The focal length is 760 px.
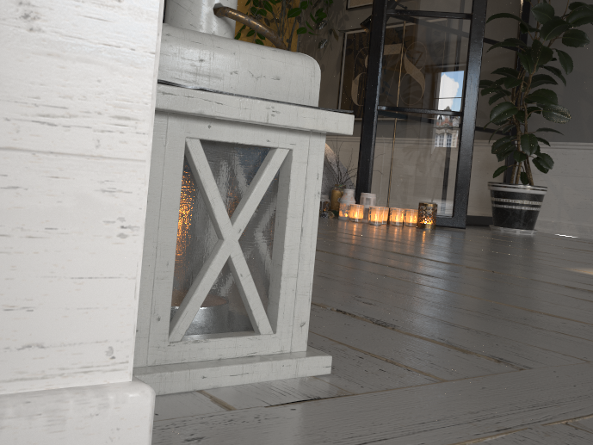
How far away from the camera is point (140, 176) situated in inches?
22.4

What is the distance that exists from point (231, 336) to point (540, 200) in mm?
3950

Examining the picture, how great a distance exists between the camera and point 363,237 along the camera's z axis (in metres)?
3.17

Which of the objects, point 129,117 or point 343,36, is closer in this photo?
point 129,117

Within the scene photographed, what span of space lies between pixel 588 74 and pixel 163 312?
453 cm

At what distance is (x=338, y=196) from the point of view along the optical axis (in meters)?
4.53

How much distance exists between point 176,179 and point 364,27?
4.42 metres

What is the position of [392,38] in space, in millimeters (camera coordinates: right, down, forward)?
(549, -1058, 4323)

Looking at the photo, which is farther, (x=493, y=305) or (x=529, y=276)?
(x=529, y=276)

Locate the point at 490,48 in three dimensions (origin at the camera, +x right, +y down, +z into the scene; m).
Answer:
(1.19, -1.07, 4.63)

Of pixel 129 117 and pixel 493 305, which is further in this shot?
pixel 493 305

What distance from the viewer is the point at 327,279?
5.97 feet

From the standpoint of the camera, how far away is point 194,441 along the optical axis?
678 millimetres

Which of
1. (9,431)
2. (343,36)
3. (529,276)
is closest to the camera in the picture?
(9,431)

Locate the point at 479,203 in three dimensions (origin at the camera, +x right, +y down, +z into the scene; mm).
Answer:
(1217, -126, 5029)

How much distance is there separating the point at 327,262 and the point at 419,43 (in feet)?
8.15

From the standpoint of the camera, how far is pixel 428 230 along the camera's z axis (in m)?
4.09

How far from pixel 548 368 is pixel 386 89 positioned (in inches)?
134

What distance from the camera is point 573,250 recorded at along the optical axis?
3.57 m

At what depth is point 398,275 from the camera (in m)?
2.02

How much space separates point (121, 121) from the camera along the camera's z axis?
56cm

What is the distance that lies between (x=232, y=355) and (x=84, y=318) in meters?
0.35

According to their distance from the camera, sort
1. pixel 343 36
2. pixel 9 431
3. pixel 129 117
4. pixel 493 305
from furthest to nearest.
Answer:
1. pixel 343 36
2. pixel 493 305
3. pixel 129 117
4. pixel 9 431
